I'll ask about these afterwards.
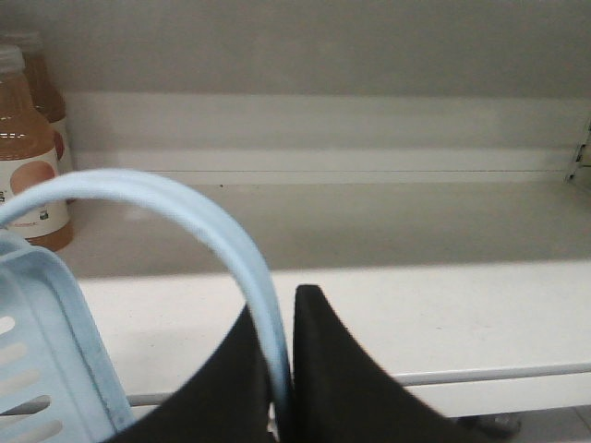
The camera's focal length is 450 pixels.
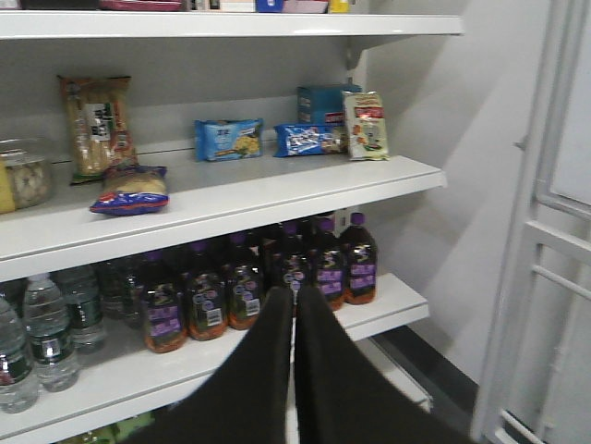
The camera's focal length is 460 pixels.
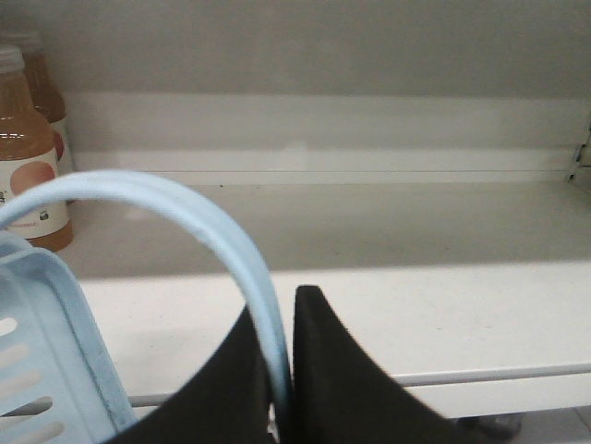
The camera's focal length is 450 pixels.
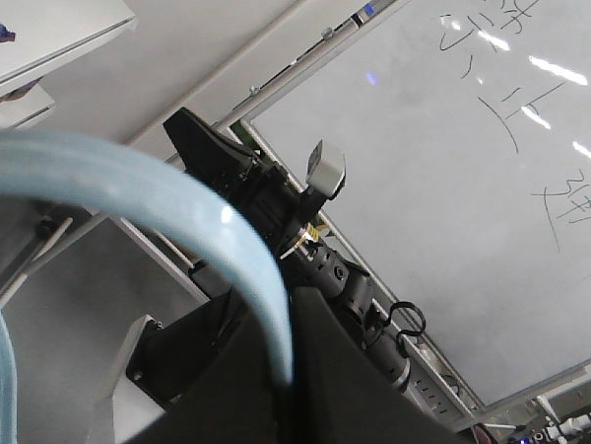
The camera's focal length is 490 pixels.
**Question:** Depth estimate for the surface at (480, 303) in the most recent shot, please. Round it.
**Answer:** 127 cm

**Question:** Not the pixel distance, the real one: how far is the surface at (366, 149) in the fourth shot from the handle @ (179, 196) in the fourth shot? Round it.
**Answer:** 105 cm

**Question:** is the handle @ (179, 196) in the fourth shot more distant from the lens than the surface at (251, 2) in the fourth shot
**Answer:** Nope

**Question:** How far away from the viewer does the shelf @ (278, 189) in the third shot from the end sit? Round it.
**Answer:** 84 cm

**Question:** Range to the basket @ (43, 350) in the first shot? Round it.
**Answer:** 20 cm

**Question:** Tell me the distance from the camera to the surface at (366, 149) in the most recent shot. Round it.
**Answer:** 109 cm

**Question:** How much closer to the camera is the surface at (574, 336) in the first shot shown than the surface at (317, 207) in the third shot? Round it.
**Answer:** 16 cm

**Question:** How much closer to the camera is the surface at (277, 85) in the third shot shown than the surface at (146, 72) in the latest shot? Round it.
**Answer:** 76 cm

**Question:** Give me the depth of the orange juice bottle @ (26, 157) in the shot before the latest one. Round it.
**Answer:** 41 cm

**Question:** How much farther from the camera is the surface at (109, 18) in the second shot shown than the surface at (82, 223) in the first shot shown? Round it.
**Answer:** 9 cm

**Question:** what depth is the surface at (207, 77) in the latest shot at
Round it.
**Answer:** 132 cm

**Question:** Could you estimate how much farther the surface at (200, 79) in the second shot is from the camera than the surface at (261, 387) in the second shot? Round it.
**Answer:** 93 cm

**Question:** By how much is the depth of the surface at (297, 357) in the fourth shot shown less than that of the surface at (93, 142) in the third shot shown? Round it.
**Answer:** 47 cm

